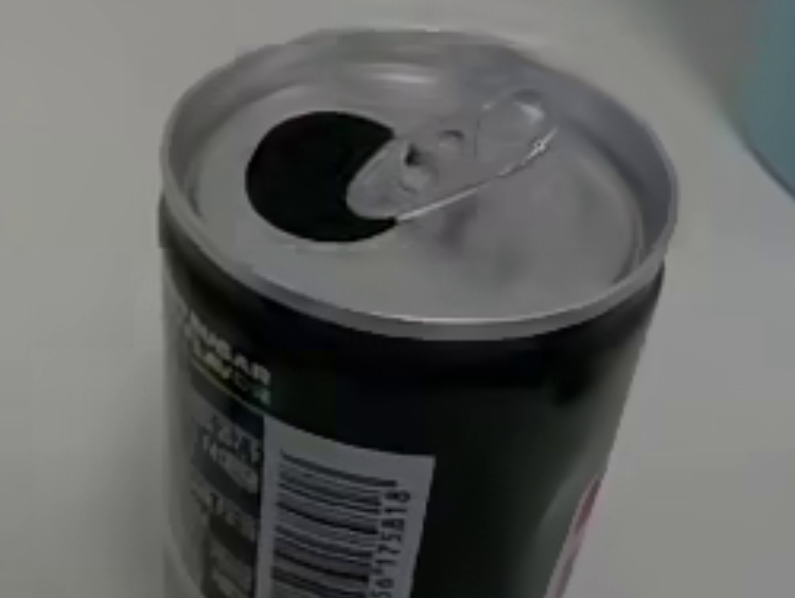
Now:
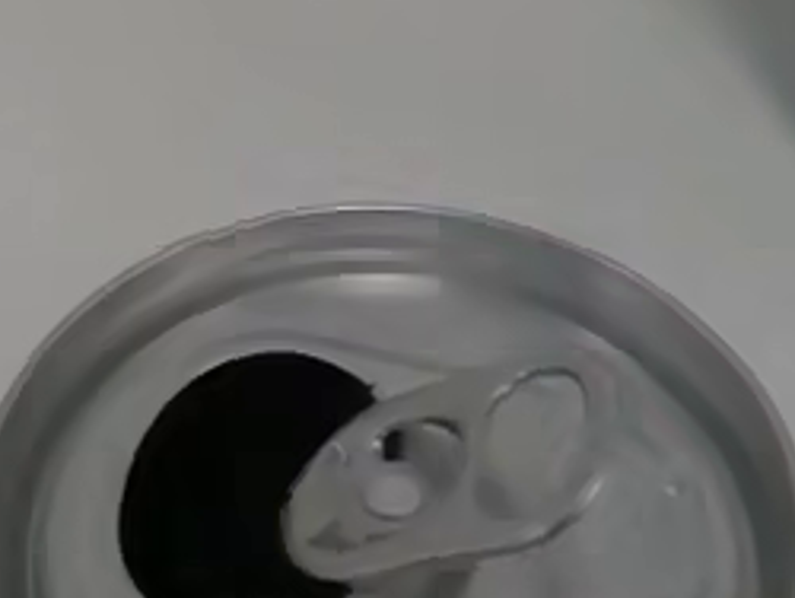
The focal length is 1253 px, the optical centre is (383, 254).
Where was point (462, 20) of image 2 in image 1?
[428, 13]
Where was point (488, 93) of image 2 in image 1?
hidden
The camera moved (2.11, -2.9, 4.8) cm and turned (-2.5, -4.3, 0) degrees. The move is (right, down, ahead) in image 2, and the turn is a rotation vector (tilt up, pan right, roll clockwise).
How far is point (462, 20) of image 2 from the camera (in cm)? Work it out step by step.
Same point in image 1: (428, 13)
Lens distortion: small
With the camera's turn undone = (428, 13) rotated by (2.5, 4.3, 0) degrees = (523, -46)
Shift in y = -46 - 20 = -66 px
Pixels from centre = -46 - 254 = -300 px
Depth = (focal length * move down - pixels from centre * move ahead) / shift = (1253 * (-2.9) - (-300) * 4.8) / (-66) = (-3633.7 - (-1440)) / (-66) = -2193.7 / (-66) = 33.2 cm
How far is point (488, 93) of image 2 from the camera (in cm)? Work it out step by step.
Same point in image 1: hidden, so can't triangulate
Depth ~ 30.0 cm
